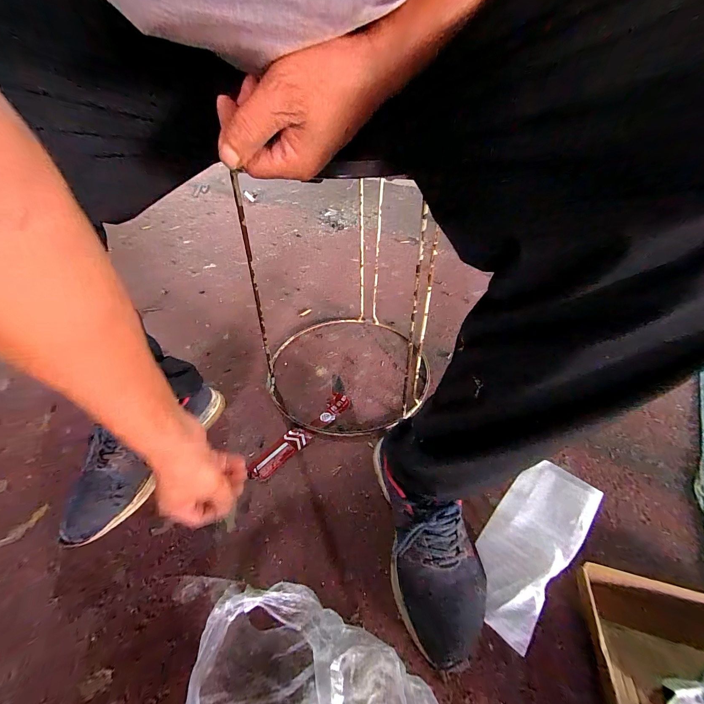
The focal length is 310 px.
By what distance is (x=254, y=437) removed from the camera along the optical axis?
0.56 m

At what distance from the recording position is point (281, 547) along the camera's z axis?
1.417ft

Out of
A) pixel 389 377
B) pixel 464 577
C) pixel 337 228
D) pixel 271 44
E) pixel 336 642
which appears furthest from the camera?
pixel 337 228

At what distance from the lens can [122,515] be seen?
44.2 cm

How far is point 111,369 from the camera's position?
241mm

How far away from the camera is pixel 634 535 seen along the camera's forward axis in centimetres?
43.8

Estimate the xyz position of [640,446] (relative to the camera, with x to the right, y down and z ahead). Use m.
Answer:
(0.520, 0.170, 0.553)

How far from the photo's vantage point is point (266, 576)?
1.328 ft

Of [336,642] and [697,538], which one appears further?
[697,538]

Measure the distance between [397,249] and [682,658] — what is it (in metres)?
1.16

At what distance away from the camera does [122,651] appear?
0.36 metres

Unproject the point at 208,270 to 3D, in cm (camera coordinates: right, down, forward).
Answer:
(-50.6, -28.5, 107.7)

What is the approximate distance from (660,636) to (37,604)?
2.526ft

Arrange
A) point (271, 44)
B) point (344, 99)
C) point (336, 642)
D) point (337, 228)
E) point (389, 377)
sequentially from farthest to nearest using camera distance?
point (337, 228) → point (389, 377) → point (336, 642) → point (344, 99) → point (271, 44)

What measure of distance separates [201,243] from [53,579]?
1.18 meters

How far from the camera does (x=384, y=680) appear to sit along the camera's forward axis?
0.31 m

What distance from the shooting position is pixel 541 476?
39.5 centimetres

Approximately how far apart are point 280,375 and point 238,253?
66.8 cm

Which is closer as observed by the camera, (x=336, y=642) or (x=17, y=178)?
(x=17, y=178)

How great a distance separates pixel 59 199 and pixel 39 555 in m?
0.53

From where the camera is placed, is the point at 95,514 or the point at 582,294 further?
the point at 95,514

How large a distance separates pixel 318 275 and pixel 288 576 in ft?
2.69

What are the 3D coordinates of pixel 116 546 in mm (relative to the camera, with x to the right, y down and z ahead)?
(-331, 274, 430)
